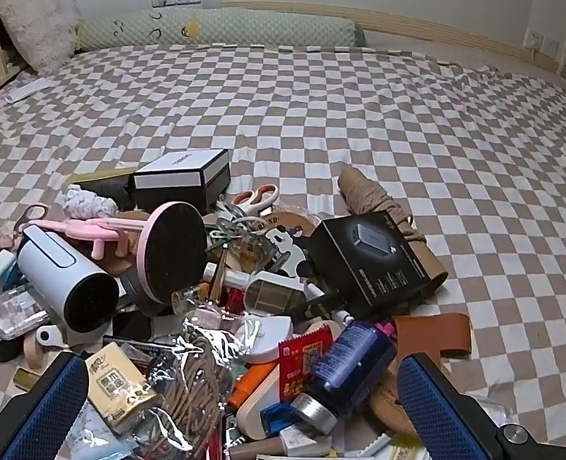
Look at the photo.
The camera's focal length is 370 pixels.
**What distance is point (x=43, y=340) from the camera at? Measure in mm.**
311mm

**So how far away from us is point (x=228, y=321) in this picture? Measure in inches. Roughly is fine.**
13in

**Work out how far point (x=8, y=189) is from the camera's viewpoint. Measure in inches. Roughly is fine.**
20in

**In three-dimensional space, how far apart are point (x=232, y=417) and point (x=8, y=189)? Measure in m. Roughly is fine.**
0.53m

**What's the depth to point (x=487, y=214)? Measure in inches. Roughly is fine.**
20in

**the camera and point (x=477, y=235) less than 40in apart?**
Yes

